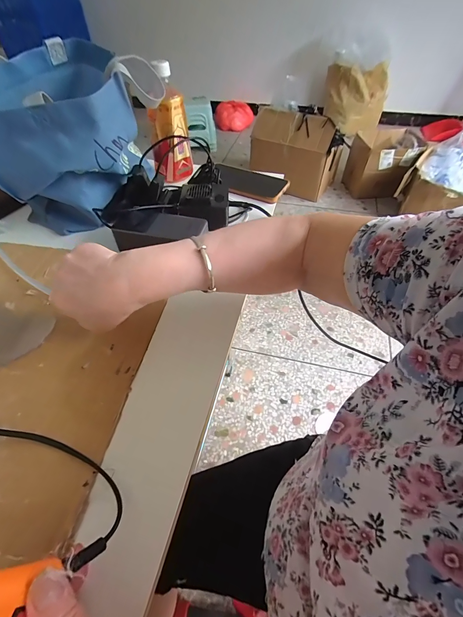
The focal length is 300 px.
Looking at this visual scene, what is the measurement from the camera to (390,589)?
0.592 feet

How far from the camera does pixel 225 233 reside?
0.974 feet

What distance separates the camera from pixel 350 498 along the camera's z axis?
20.6 centimetres

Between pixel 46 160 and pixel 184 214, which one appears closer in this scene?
pixel 46 160

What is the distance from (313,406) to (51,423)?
983mm

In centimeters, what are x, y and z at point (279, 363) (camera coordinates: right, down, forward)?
(19.2, 22.3, 121.7)

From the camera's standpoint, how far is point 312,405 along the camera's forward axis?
110.8cm

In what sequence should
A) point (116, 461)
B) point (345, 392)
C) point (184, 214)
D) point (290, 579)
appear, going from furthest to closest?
point (345, 392) → point (184, 214) → point (116, 461) → point (290, 579)

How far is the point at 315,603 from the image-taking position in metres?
0.207

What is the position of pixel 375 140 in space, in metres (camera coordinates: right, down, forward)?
(0.986, -1.158, 2.038)

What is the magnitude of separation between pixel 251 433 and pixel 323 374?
371 mm

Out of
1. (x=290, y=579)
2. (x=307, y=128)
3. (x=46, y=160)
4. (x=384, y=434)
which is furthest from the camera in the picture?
(x=307, y=128)

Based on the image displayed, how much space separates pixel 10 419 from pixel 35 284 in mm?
189

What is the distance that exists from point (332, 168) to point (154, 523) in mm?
2105

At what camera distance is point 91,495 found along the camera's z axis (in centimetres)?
24.8

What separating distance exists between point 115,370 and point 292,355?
39.45 inches

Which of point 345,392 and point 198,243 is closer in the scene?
point 198,243

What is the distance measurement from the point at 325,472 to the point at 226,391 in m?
0.937

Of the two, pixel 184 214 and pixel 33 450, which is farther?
pixel 184 214

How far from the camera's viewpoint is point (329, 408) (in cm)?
110.0

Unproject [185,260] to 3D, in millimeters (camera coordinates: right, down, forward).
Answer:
(-44, -46, 280)

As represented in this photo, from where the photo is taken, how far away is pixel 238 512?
0.498 m

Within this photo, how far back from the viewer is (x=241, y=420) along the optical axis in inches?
42.13
